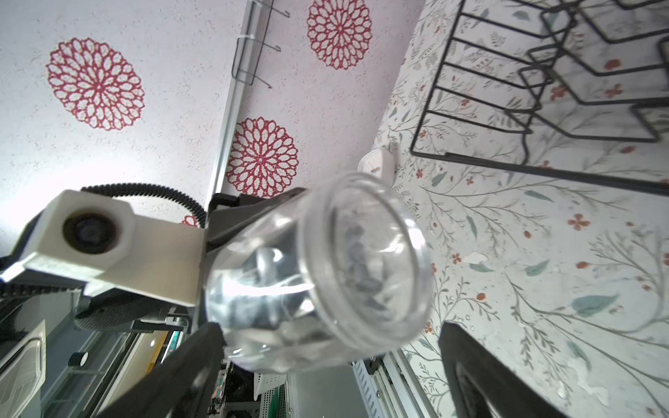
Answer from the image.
Is the gripper going to be short of the rack seen at (568, 15) even after moving 130 mm in the direction it points?
[A] Yes
[B] No
A

In which lateral direction, left or right, does the rack seen at (568, 15) sit relative to the gripper?
[A] right
[B] left
A

Teleop check: in the wrist view, should I jog up or down to line up with the rack seen at (568, 15), and how far?
[A] 148 mm up
[B] 148 mm down
A

